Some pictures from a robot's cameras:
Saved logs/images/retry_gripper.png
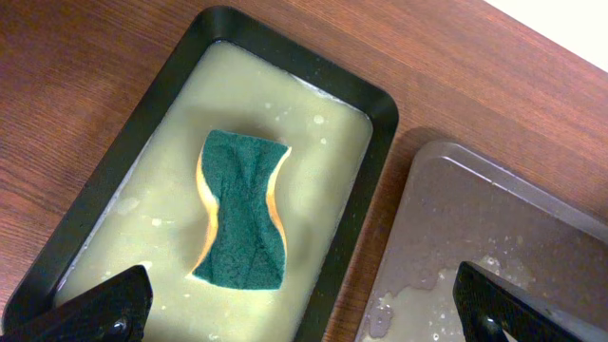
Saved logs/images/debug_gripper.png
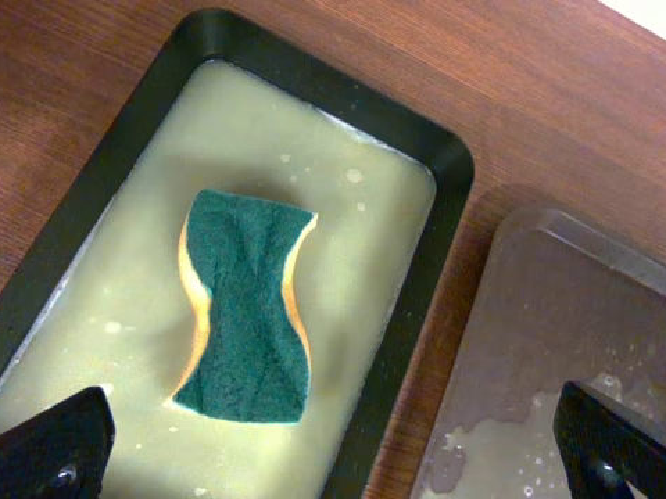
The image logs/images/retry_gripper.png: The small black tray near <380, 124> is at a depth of 0.29 meters.
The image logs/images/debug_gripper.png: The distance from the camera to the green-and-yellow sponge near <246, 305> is 0.23 meters.
